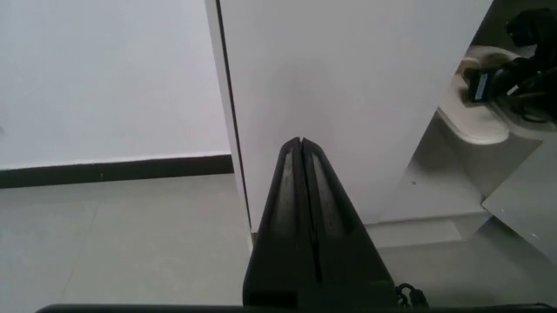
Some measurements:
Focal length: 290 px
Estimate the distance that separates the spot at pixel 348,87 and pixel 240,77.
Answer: 11.4 cm
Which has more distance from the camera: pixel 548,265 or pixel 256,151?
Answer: pixel 548,265
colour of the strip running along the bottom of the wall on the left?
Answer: black
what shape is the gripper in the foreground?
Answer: It's a tapered wedge, wide at the bottom and narrowing to a blunt tip.
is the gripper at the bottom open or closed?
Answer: It looks closed, with its two fingers together.
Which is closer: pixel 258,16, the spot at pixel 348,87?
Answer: pixel 258,16
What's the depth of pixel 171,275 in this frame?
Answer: 61.3 cm
